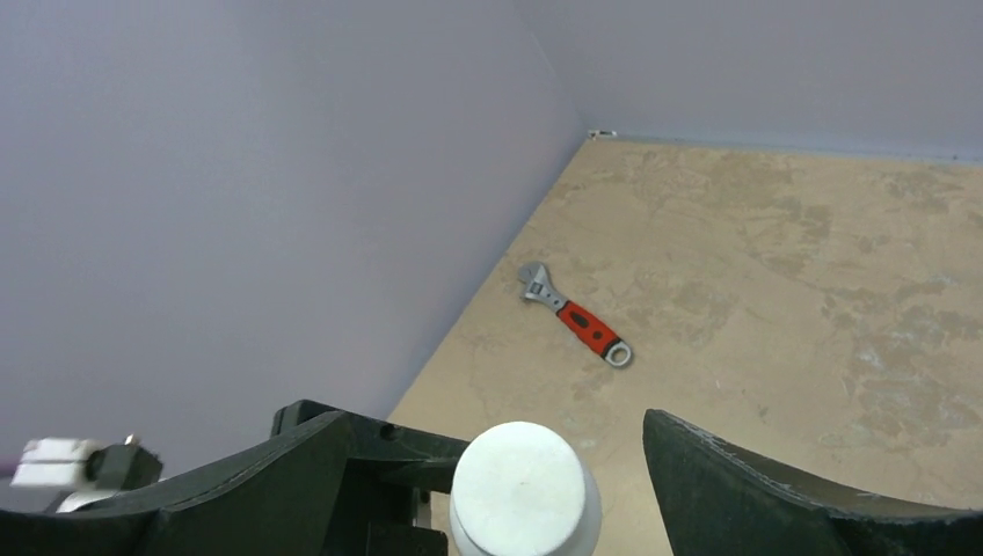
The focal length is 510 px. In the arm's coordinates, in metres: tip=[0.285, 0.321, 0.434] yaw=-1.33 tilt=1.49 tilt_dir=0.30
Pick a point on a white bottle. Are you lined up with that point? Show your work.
White bottle: at (523, 489)
Where the gripper would land if lowered straight down: below the picture
Gap right in the picture ≈ 0.001 m
Gap up in the picture ≈ -0.019 m (measured in the arm's xy plane; from this camera angle, the point appears above the landing spot)
Picture right, in the arm's axes = (cos(yaw), sin(yaw)) = (cos(-1.33), sin(-1.33)) = (0.238, -0.971)
Picture up, in the arm's axes = (-sin(yaw), cos(yaw)) = (0.971, 0.238)
Move = gap right × picture right + gap up × picture up = 0.001 × (0.238, -0.971) + (-0.019) × (0.971, 0.238) = (-0.018, -0.005) m
Target = tip + move = (0.285, 0.321) + (-0.018, -0.005) = (0.267, 0.316) m
Distance to move = √((-0.018)² + (-0.005)²) = 0.019 m
Lined up (within 0.02 m)? 0.019 < 0.02, so yes
